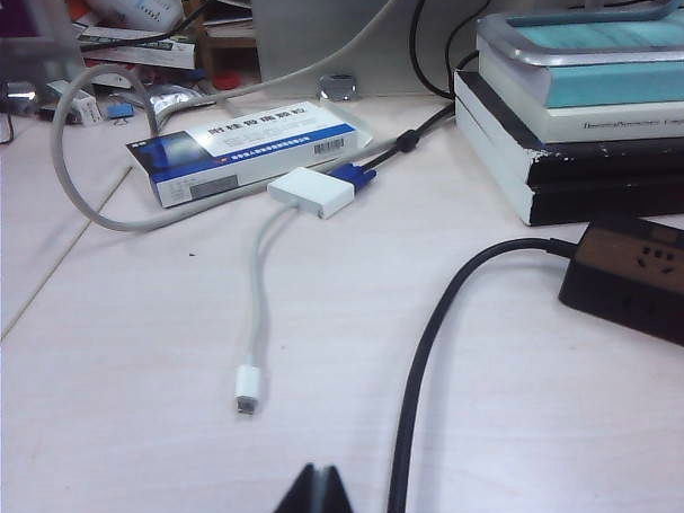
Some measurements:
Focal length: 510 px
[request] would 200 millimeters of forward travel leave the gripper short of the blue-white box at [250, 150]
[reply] Yes
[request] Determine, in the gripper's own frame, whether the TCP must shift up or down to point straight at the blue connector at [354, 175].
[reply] down
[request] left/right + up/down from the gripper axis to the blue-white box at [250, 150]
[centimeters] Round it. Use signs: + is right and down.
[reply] [-10, 5]
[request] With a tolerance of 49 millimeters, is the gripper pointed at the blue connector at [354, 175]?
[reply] No
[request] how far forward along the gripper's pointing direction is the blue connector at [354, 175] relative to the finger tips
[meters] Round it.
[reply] 0.35
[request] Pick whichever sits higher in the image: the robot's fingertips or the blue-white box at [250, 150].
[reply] The blue-white box at [250, 150]
